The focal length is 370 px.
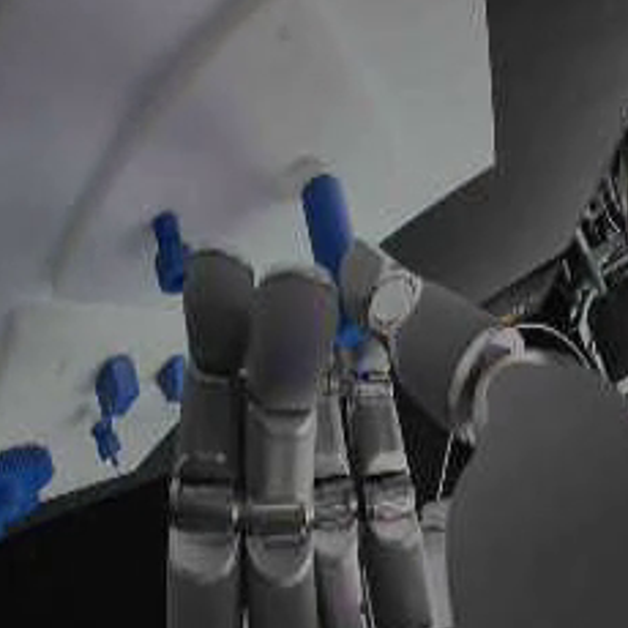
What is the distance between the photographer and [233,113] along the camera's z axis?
10.8cm

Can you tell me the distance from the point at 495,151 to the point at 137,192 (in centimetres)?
18.5

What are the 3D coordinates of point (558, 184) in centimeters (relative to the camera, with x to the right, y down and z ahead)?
(20.1, -10.2, 26.7)

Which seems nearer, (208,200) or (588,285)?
(208,200)

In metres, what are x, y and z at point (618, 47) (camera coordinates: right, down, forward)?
(0.141, -0.125, 0.133)

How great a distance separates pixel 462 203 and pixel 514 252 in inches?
8.29

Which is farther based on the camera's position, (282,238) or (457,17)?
(282,238)

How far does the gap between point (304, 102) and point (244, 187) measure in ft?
0.108

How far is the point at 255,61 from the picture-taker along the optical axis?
0.321 ft

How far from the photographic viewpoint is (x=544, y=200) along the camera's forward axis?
28.8cm

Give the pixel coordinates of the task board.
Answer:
(148, 42)

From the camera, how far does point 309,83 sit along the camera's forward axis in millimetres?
111

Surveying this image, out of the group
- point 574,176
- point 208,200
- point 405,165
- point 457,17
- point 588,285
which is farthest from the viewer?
point 588,285

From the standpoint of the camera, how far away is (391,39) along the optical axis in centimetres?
10.7

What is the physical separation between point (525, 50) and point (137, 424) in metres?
0.298

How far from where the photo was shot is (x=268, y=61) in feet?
0.326

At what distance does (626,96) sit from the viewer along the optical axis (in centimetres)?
17.3

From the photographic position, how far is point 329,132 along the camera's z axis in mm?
132
